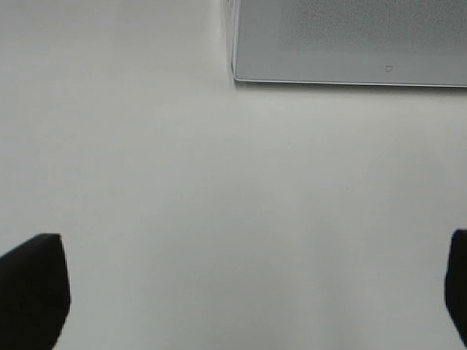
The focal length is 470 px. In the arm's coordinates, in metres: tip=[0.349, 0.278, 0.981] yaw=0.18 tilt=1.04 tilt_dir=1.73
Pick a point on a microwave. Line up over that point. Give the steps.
Microwave: pixel (406, 10)
Where the gripper would land: below the picture
Offset right in the picture ≈ 0.152 m
Offset up in the picture ≈ 0.339 m
Picture right, in the arm's axes = (cos(yaw), sin(yaw)) = (cos(0.18), sin(0.18)) = (0.984, 0.179)
Picture up, in the arm's axes = (-sin(yaw), cos(yaw)) = (-0.179, 0.984)
Move = offset right × picture right + offset up × picture up = 0.152 × (0.984, 0.179) + 0.339 × (-0.179, 0.984) = (0.089, 0.361) m
Target = tip + move = (0.349, 0.278) + (0.089, 0.361) = (0.438, 0.639) m
Distance to move = √(0.089² + 0.361²) = 0.372 m
Lined up before moving (within 0.02 m)? 0.372 ≥ 0.02, so no
